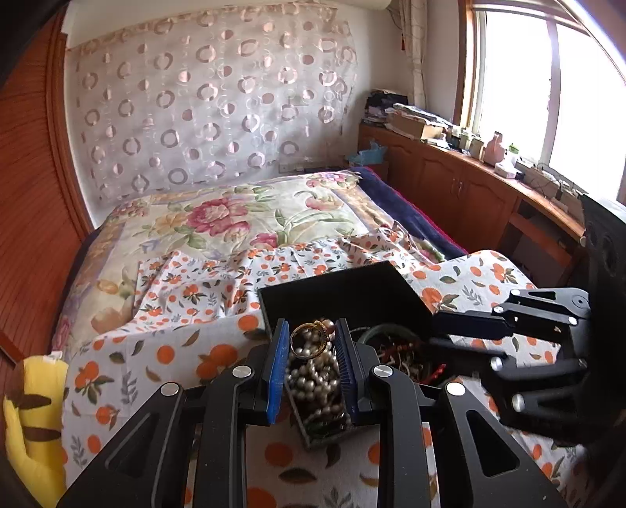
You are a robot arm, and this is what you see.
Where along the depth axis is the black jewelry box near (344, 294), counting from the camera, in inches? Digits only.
8.7
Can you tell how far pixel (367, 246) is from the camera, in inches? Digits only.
29.6
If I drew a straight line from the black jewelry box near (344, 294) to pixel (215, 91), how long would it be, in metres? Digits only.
1.844
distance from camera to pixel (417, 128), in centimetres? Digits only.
135.9
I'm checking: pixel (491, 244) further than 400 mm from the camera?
Yep
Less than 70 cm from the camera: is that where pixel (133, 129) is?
Nope
